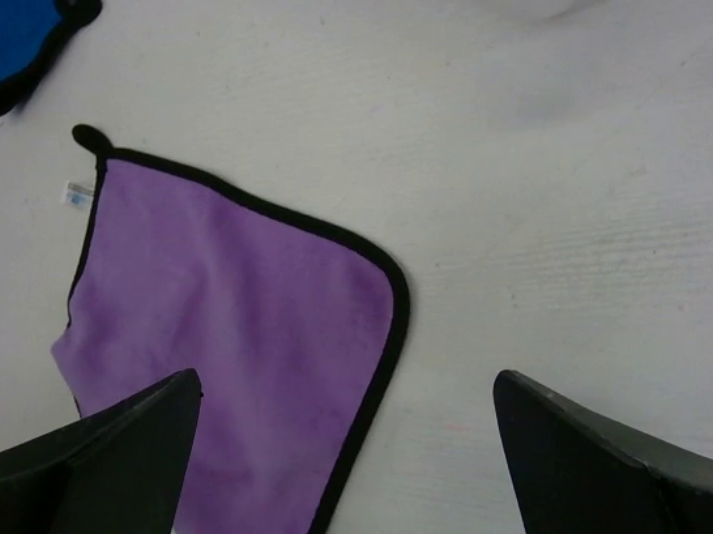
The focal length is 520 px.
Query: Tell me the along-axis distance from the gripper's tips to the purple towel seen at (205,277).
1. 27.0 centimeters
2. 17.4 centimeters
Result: 2
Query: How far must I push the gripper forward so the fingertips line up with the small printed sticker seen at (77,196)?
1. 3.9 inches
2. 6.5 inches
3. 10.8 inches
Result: 3
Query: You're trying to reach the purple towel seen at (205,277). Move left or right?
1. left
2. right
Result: 1
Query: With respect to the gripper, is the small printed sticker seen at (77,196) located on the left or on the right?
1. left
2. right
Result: 1
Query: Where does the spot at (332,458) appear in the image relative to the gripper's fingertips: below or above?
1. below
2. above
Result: 1
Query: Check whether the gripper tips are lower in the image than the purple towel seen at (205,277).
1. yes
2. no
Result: 1
